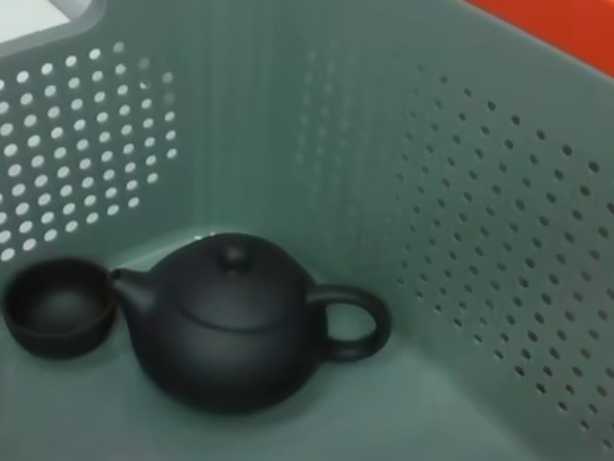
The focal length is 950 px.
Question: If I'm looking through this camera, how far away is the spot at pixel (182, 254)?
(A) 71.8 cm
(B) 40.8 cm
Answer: B

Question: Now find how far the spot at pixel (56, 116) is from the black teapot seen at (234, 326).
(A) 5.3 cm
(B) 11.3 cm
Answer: B

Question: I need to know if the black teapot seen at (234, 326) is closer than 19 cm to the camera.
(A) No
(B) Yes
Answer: A

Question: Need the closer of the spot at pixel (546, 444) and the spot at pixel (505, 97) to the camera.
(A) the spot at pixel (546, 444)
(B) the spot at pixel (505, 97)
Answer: B

